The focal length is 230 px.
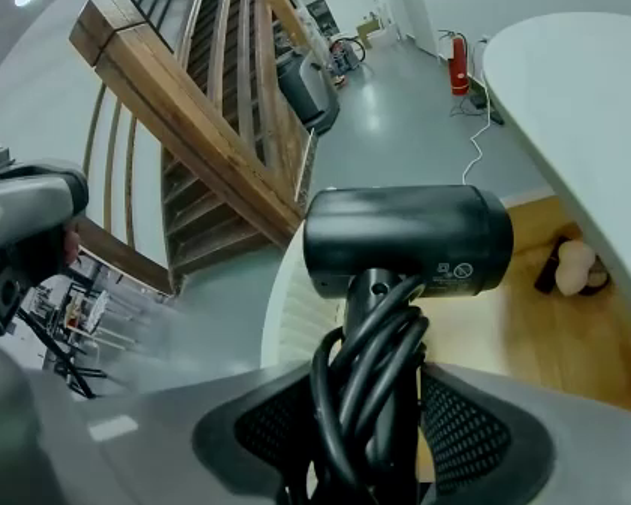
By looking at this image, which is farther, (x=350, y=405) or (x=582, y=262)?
(x=582, y=262)

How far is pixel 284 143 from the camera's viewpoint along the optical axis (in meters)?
1.411

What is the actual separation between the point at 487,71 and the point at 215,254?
1.681 meters

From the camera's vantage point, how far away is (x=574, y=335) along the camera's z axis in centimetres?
13.2

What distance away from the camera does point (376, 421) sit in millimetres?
76

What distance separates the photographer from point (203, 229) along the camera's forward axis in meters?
1.691

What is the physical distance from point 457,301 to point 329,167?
4.782 feet

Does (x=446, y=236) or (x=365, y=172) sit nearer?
(x=446, y=236)

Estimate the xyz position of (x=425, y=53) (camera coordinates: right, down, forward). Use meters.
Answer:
(1.148, -2.373, 1.924)

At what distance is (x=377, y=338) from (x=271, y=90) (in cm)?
172.2

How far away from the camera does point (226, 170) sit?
0.776 metres

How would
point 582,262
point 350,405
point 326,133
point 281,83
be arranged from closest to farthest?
point 350,405
point 582,262
point 281,83
point 326,133

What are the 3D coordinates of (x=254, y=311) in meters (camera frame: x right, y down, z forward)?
(-0.339, 0.322, 1.254)

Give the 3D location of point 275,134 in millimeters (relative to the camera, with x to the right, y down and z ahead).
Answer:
(-268, -719, 1340)

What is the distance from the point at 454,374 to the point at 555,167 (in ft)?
0.281

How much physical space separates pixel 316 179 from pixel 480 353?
1.500 meters

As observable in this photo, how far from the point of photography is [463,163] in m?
0.919

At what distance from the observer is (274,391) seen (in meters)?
0.075

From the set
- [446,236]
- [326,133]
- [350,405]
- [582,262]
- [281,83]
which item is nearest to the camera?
[350,405]

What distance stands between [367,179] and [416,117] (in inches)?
25.10

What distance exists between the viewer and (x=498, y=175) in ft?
2.534

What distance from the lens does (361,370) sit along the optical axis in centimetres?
8.1
